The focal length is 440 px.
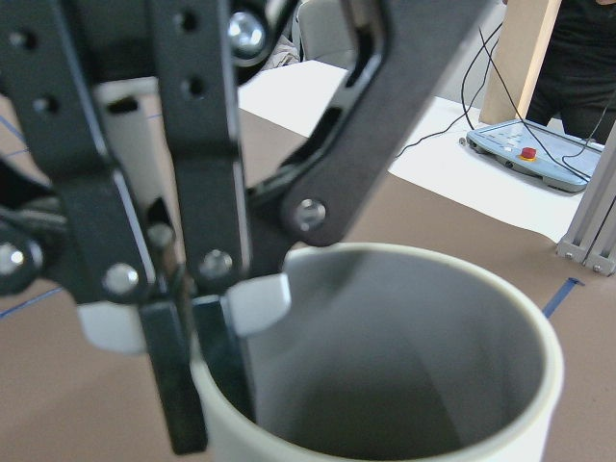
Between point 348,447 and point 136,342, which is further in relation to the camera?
point 348,447

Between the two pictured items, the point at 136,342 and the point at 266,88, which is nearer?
the point at 136,342

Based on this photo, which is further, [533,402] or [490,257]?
[490,257]

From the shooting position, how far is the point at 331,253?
0.139m

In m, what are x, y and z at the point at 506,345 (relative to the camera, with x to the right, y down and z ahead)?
(0.051, 0.030, 0.115)

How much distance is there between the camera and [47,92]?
7.7 cm

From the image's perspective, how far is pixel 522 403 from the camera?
0.105 meters

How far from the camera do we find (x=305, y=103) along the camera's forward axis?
1.330 metres

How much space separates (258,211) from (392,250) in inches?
2.40

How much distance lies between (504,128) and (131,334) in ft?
3.815

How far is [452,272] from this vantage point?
0.427 feet

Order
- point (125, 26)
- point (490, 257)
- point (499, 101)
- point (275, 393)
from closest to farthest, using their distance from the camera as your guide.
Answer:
point (125, 26) < point (275, 393) < point (490, 257) < point (499, 101)

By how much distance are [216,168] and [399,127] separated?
36 mm

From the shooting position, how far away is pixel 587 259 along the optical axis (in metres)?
0.539

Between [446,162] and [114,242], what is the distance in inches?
39.62

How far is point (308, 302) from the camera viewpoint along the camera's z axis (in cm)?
14.2

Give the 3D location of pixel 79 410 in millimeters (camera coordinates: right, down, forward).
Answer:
(-196, 155, 379)

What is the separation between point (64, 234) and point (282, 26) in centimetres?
6.1

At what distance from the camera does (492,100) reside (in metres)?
1.163

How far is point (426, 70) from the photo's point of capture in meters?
0.082

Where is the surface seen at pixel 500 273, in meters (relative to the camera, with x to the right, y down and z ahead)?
(0.231, 0.054, 0.540)

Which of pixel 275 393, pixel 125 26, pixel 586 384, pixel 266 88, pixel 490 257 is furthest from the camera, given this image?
pixel 266 88
